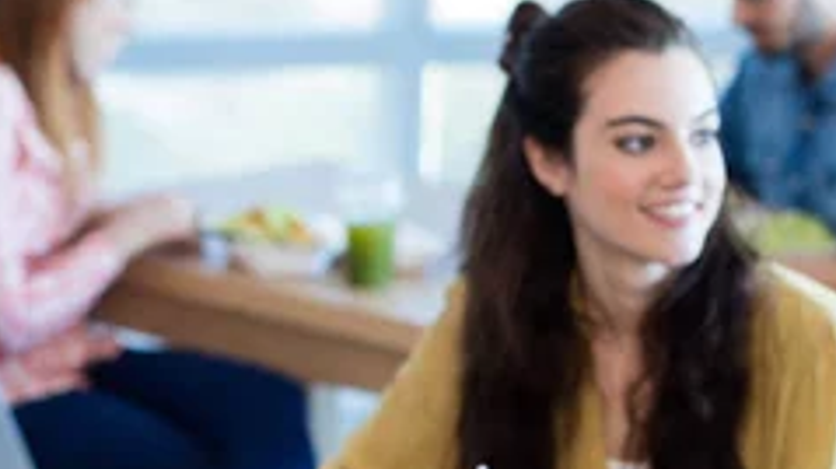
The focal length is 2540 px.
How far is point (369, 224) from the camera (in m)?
3.629
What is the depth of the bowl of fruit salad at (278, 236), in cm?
381.4
